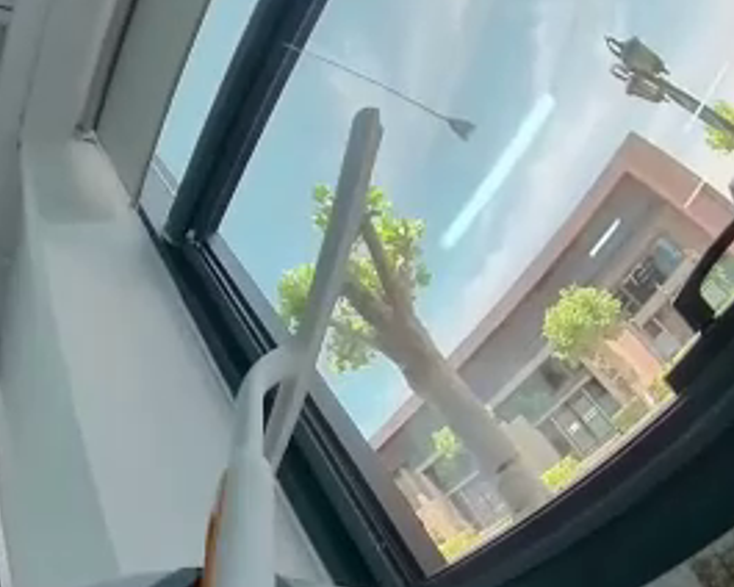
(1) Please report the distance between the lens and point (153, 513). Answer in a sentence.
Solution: Point (153, 513) appears at a camera distance of 14.6 inches.
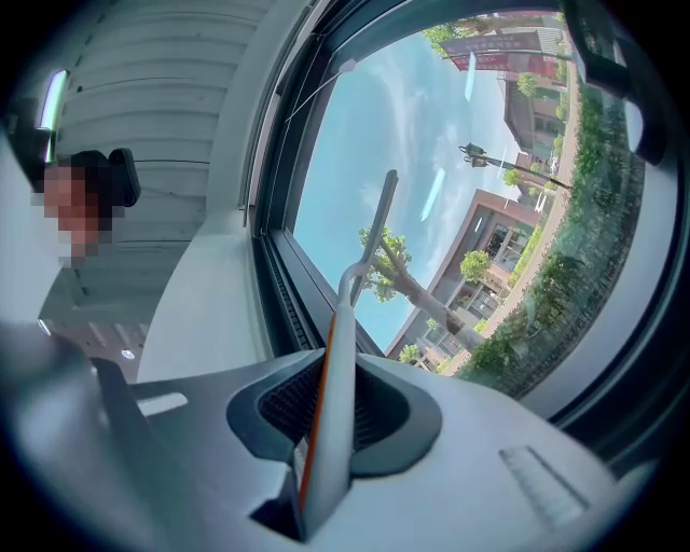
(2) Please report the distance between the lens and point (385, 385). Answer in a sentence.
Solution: Point (385, 385) appears at a camera distance of 2.6 inches.
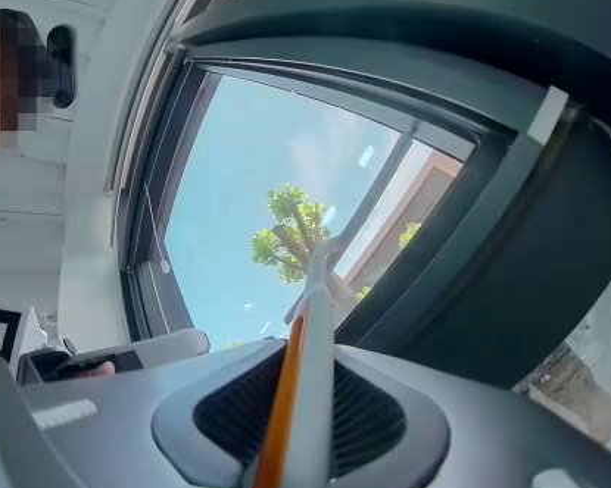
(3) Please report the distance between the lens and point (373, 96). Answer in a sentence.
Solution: Point (373, 96) appears at a camera distance of 6.2 inches.
